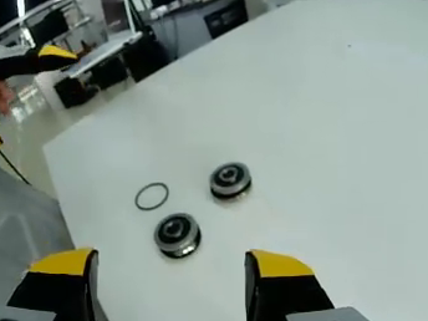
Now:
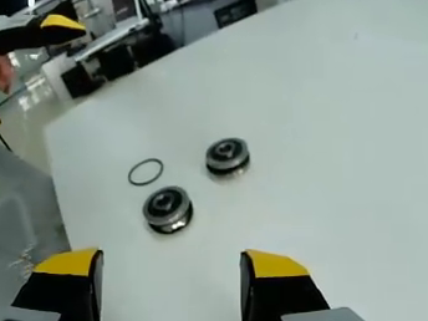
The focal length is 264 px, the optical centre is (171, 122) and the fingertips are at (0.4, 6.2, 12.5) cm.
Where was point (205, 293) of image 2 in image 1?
[213, 311]
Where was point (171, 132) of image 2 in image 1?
[172, 153]
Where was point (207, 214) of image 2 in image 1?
[214, 238]
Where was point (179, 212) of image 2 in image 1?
[189, 238]
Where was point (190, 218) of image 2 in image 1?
[198, 243]
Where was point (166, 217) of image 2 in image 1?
[176, 243]
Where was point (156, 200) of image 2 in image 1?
[165, 228]
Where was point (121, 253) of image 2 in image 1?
[131, 271]
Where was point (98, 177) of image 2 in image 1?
[104, 198]
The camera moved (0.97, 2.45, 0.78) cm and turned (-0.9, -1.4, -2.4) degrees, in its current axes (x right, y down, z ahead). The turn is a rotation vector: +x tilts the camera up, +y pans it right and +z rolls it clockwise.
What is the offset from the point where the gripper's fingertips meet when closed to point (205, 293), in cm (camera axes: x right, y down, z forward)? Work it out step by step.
Match in image 1: (213, 311)
Lens distortion: too large to triangulate
Depth by eye ≈ 15.2 cm
Right of the camera ≈ 2.4 cm
Down from the camera ≈ 11.7 cm
From the fingertips = (right, down, depth) − fingertips = (2.4, 11.7, 15.2) − (0.4, 6.2, 12.5) = (2.0, 5.5, 2.7) cm
Between the fingers? no
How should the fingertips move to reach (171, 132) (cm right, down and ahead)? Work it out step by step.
Match in image 1: (172, 153)
Lens distortion: small
Without the rotation = (172, 153) rotated by (0.9, 1.4, 2.4) degrees = (177, 149)
Shift in y = 149 − 132 = 17 px
Pixels from centre = 149 − 122 = 27 px
Depth = (focal length × move down − pixels from centre × move ahead) ÷ shift = (264 × 2.45 − 27 × 0.78) ÷ 17 = (646.8 − 21.06) ÷ 17 = 625.74 ÷ 17 = 36.8 cm
Right of the camera = (x − centre x) × depth ÷ focal length = (171 − 171) × 36.8 ÷ 264 = 0.0 cm
Down from the camera = (y − centre y) × depth ÷ focal length = (132 − 122) × 36.8 ÷ 264 = 1.4 cm
From the fingertips = (right, down, depth) − fingertips = (0.0, 1.4, 36.8) − (0.4, 6.2, 12.5) = (-0.4, -4.8, 24.3) cm
Between the fingers? no
